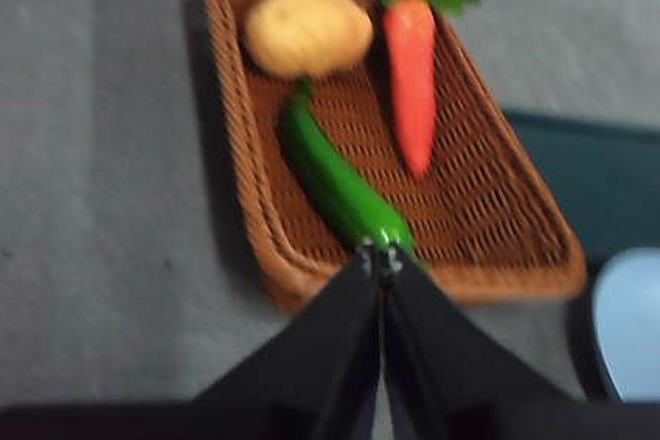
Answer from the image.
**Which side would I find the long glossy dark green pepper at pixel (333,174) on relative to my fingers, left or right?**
left

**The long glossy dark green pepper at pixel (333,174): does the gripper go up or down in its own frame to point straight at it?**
down

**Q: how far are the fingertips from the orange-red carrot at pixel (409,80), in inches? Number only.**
14.1

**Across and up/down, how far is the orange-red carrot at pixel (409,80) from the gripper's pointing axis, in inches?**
0.8 to the right, 2.8 down

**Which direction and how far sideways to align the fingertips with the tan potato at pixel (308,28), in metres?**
0.047 to the left

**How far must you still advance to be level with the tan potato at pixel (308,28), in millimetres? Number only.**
335

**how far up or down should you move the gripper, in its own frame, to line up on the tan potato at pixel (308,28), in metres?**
0.030 down

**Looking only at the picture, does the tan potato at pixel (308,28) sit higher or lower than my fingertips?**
higher

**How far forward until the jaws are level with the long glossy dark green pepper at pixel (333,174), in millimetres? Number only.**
245

